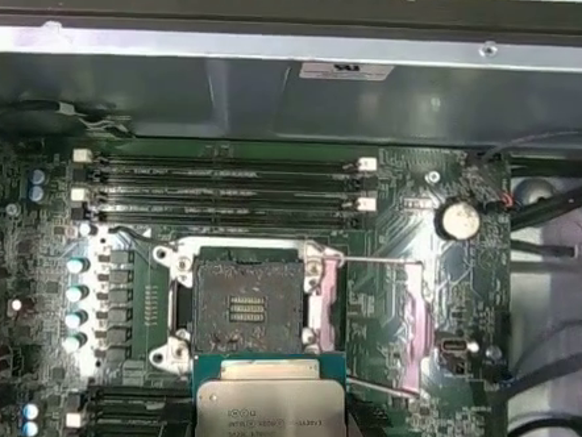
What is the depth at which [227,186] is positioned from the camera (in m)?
0.282

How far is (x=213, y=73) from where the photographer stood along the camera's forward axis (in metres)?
0.176

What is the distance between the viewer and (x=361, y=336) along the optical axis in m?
0.287

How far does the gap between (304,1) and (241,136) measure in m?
0.146

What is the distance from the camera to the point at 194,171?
281 mm

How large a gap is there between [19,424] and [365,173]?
0.750 feet

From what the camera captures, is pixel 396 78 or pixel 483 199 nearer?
pixel 396 78

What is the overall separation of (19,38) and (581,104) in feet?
0.621

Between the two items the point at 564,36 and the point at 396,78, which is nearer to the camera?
the point at 564,36

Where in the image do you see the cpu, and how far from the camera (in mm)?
[271, 436], 149 mm

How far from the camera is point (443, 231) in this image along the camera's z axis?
0.292 meters

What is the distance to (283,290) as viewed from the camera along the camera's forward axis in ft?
0.921

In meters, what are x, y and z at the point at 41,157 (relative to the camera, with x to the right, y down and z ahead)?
(-0.137, -0.034, 0.274)

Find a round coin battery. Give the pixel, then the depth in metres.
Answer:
(457,219), 0.290 metres

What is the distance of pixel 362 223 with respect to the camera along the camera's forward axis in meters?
0.274

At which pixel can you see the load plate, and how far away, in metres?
(419, 329), 0.290 metres

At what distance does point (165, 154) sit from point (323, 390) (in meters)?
0.172

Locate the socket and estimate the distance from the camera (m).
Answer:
(249, 303), 0.279 m

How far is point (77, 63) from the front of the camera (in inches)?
6.15

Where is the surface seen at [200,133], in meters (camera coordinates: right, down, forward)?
(-0.048, -0.045, 0.276)

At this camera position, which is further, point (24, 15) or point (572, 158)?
point (572, 158)
